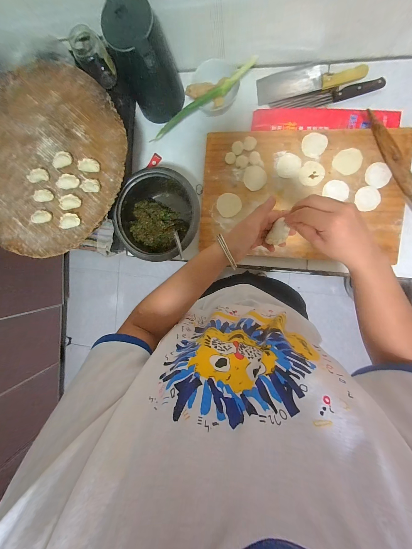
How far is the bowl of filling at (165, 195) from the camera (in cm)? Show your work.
Endpoints: (157, 166), (157, 261)
Physical size ≈ 29.0 cm
Size in the image = 261 - 166 = 95 px
Focal length ≈ 200 px
Distance = focal length * physical size / size in the image = 200 * 29.0 / 95 = 61.1 cm
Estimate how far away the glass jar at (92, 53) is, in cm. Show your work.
Endpoints: (75, 25), (109, 89)
Physical size ≈ 21.0 cm
Size in the image = sqrt((109 - 75)^2 + (89 - 25)^2) = 72 px
Distance = focal length * physical size / size in the image = 200 * 21.0 / 72 = 58.3 cm
